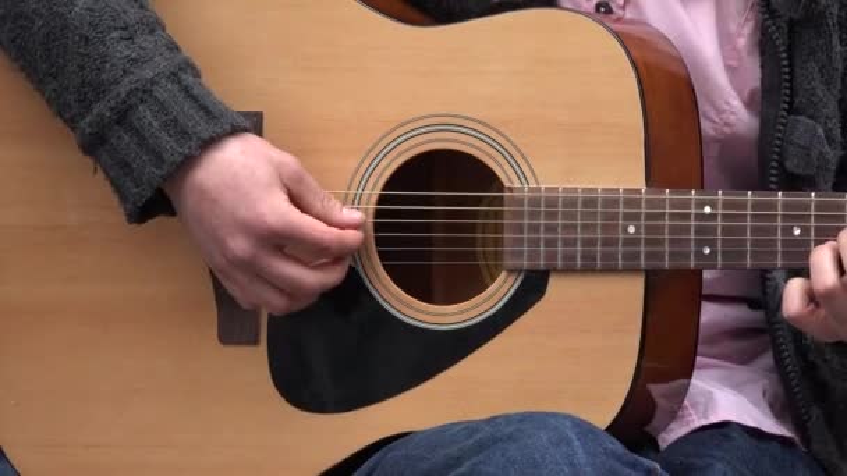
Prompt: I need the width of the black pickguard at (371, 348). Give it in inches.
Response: 3.7

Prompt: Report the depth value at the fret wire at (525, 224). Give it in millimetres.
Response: 965

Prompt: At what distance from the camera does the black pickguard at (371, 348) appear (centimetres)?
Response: 95.6

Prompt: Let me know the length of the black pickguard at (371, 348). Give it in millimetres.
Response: 203

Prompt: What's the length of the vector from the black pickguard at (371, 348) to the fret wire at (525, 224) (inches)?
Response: 5.6

